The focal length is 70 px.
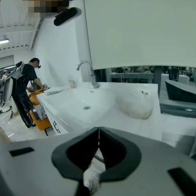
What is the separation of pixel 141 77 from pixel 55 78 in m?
1.668

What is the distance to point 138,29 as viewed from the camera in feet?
1.379

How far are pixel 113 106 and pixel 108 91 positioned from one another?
0.779 ft

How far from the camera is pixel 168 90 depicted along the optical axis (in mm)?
1014

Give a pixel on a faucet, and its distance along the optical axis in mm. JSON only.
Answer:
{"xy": [94, 81], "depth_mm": 607}

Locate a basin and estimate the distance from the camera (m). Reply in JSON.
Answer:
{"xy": [84, 102], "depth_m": 0.716}

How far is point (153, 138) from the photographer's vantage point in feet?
0.479

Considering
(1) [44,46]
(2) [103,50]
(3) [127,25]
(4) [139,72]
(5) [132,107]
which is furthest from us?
(1) [44,46]

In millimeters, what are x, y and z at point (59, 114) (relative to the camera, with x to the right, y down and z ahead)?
(-165, 74, 297)

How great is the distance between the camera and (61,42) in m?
0.859

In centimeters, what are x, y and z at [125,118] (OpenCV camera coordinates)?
(10.3, 7.8, 26.3)

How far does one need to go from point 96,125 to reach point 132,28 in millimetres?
807

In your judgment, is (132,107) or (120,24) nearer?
(132,107)

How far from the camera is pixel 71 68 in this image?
0.910 m

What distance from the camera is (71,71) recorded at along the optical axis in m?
0.939

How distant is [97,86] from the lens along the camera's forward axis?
0.666 m

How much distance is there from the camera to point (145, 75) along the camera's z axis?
1.046 m

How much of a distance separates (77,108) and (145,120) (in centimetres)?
54.8

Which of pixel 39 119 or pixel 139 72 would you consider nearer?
pixel 39 119
